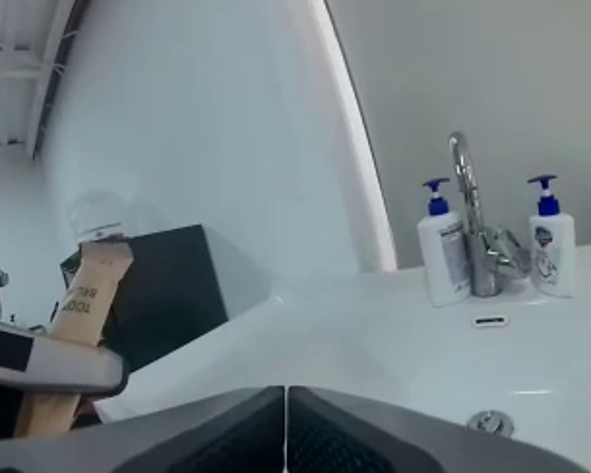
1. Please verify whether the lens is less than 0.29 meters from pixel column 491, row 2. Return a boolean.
false
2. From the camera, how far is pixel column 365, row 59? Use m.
0.662
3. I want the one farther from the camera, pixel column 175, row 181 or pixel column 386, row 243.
pixel column 175, row 181
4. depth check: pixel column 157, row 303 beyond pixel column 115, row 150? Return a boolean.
false
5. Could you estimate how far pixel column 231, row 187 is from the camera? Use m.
0.833
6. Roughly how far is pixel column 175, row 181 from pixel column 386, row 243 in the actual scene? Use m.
0.750
